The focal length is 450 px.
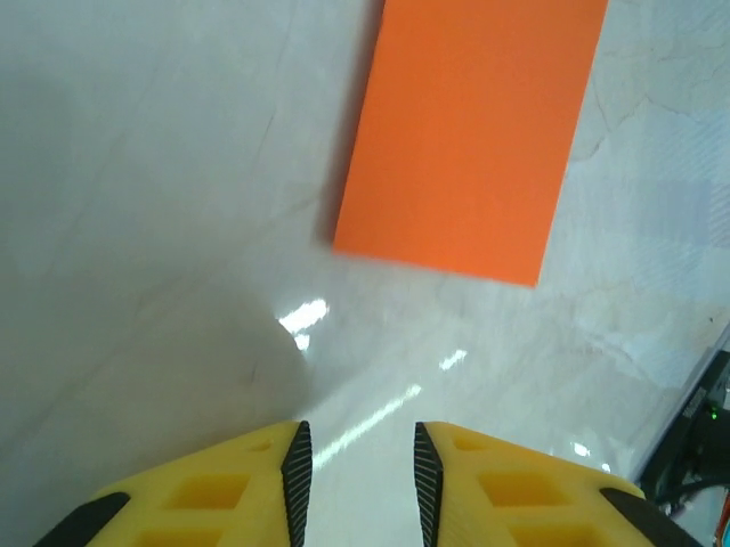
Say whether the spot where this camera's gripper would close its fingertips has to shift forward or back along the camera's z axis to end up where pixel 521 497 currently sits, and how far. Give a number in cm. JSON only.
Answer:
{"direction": "back", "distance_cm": 2.2}

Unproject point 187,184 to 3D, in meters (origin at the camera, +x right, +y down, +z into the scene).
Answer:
(-0.028, -0.015, 0.072)

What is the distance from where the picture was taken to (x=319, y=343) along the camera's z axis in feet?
0.319

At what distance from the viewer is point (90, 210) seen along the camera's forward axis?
64 millimetres

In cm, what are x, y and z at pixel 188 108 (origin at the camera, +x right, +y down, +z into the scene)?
(-2.7, -2.6, 7.0)

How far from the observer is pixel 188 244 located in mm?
74

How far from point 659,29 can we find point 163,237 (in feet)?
0.691

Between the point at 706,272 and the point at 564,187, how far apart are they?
0.250 m

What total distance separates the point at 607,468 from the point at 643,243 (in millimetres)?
137

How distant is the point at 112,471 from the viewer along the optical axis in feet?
0.241

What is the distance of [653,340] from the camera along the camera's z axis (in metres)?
0.268

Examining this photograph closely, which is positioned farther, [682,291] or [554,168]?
[682,291]

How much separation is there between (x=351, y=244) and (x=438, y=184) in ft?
0.097

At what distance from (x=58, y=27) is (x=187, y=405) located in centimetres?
6.0

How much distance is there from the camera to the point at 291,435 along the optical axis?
80 mm

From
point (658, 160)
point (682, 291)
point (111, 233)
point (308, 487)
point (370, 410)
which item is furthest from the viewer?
point (682, 291)

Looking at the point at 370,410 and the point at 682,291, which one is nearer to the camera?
the point at 370,410

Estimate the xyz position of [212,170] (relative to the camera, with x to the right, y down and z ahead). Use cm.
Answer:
(-2.4, -1.7, 7.4)

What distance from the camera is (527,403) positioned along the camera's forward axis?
6.76 inches

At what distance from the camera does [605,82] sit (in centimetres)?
15.8

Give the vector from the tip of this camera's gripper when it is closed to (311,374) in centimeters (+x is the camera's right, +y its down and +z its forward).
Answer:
(-1.1, -1.4, 0.5)

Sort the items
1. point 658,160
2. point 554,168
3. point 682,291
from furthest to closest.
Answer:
1. point 682,291
2. point 658,160
3. point 554,168

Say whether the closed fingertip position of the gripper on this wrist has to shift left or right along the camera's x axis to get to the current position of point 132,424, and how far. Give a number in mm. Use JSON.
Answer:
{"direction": "left", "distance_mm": 38}

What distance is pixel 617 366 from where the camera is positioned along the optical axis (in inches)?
9.25

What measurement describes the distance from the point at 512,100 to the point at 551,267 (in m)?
0.066

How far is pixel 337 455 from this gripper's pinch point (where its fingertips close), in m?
0.018

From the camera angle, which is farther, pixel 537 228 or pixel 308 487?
pixel 537 228
